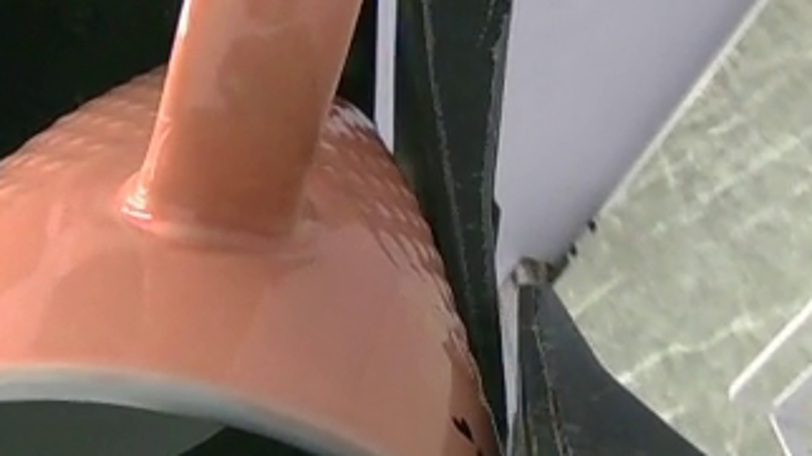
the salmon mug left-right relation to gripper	left
